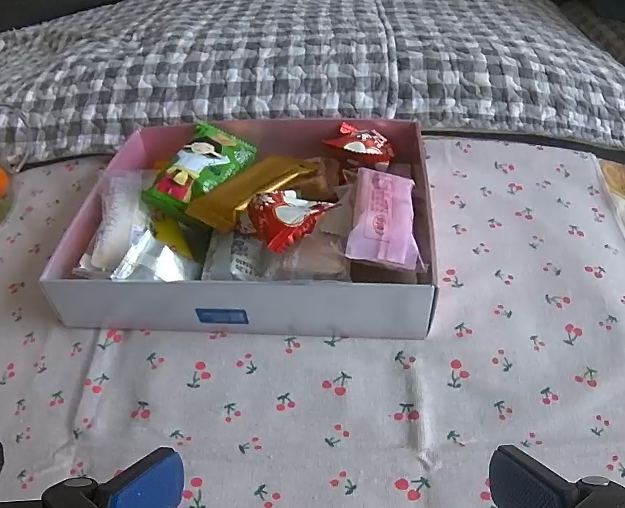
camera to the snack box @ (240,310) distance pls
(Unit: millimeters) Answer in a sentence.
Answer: I'd estimate 298 mm.
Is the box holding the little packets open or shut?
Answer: It is open at the top, with the packets showing.
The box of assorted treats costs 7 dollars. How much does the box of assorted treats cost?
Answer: It costs 7 dollars.
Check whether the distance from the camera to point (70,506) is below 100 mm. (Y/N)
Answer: Y
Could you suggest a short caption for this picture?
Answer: Assorted wrapped treats on a cherry-print cloth
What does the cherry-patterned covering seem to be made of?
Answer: Fabric, perhaps cotton
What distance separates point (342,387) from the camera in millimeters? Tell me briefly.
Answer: About 280 mm from the camera.
